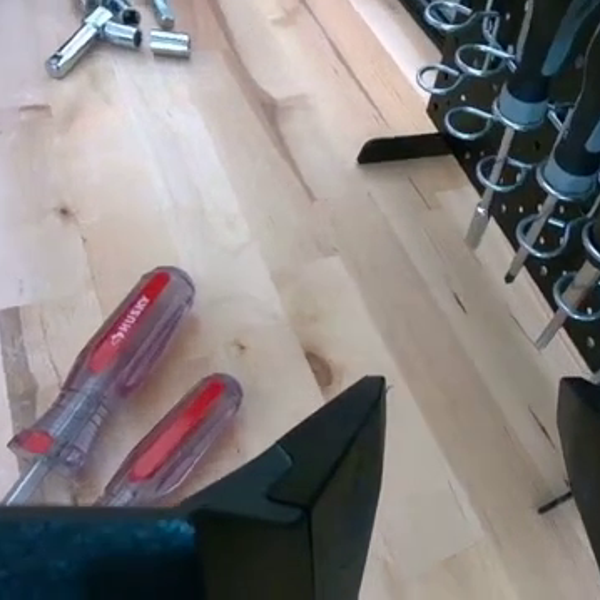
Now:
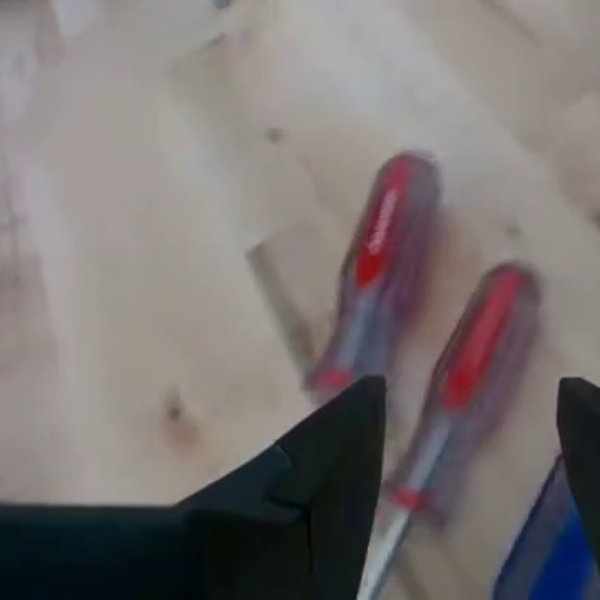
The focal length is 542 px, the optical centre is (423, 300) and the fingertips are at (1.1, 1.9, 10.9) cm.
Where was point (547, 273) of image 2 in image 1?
[251, 388]
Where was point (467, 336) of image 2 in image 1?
[168, 428]
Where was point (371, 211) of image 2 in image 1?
[124, 309]
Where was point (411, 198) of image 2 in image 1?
[162, 305]
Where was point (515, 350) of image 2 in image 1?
[205, 443]
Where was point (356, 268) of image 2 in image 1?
[94, 354]
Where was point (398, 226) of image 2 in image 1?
[143, 326]
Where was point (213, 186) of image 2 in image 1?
out of view
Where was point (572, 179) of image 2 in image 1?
[299, 317]
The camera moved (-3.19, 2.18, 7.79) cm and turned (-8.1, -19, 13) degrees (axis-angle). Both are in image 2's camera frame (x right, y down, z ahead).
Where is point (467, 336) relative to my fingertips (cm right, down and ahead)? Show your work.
Match in image 1: (168, 428)
Lens distortion: small
Corrected for the turn = (168, 428) rotated by (8.1, 19, -13) degrees = (389, 371)
Parallax in x = 389 - 467 = -78 px
Pixels from centre = 389 - 423 = -34 px
Depth = (focal length · move right - pixels from centre · move ahead) / parallax = (542 · (-3.19) - (-34) · 7.79) / (-78) = (-1728.98 - (-264.86)) / (-78) = -1464.12 / (-78) = 18.8 cm
Right of the camera = (x - centre x) · depth / focal length = (467 - 423) · 18.8 / 542 = 1.5 cm
Down from the camera = (y - centre y) · depth / focal length = (336 - 300) · 18.8 / 542 = 1.2 cm
Offset = (right, down, depth) - fingertips = (1.5, 1.2, 18.8) - (1.1, 1.9, 10.9) = (0.4, -0.7, 7.9) cm
Would the fingertips close on that exact spot? no
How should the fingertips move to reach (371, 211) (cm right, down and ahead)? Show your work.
Match in image 1: (124, 309)
Lens distortion: small
Corrected for the turn = (124, 309) rotated by (8.1, 19, -13) degrees = (328, 276)
Parallax in y = 276 - 211 = 65 px
Pixels from centre = 276 - 300 = -24 px
Depth = (focal length · move down - pixels from centre · move ahead) / parallax = (542 · 2.18 - (-24) · 7.79) / 65 = (1181.56 - (-186.96)) / 65 = 1368.52 / 65 = 21.1 cm
Right of the camera = (x - centre x) · depth / focal length = (371 - 423) · 21.1 / 542 = -2.0 cm
Down from the camera = (y - centre y) · depth / focal length = (211 - 300) · 21.1 / 542 = -3.5 cm
Offset = (right, down, depth) - fingertips = (-2.0, -3.5, 21.1) - (1.1, 1.9, 10.9) = (-3.1, -5.4, 10.2) cm
Would the fingertips close on that exact spot? no
